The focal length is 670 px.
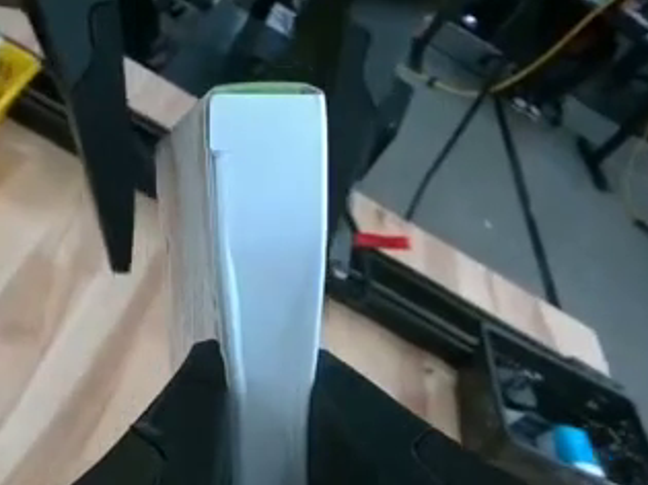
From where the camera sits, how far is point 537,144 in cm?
433.6

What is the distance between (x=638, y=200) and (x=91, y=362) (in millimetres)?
4523

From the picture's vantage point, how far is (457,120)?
3892mm

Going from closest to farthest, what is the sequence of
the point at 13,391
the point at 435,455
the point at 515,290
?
the point at 435,455
the point at 13,391
the point at 515,290

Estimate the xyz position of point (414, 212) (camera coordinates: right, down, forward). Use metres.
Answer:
(0.350, -0.117, 2.793)

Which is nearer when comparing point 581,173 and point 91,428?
point 91,428

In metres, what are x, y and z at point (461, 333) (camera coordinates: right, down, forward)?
(0.114, 0.078, 0.595)

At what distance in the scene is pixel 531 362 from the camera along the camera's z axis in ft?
1.802

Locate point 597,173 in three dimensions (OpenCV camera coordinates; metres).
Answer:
(1.647, -0.416, 4.447)

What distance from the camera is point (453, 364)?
1.882 feet

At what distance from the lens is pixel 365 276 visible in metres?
0.560

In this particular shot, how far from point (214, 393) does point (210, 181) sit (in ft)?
0.091

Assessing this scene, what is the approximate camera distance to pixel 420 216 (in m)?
2.797

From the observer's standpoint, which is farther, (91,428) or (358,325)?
(358,325)

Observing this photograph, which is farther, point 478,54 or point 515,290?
point 478,54

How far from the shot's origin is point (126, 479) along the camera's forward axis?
6.1 cm

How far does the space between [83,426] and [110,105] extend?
257mm

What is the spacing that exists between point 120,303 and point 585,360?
0.482 m

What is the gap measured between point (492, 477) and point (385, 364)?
466 millimetres

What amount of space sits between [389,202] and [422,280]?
7.087ft

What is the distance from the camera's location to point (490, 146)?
386.4 centimetres

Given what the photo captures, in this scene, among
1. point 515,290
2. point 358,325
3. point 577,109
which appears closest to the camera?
point 358,325

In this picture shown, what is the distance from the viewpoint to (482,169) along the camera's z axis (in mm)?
3564
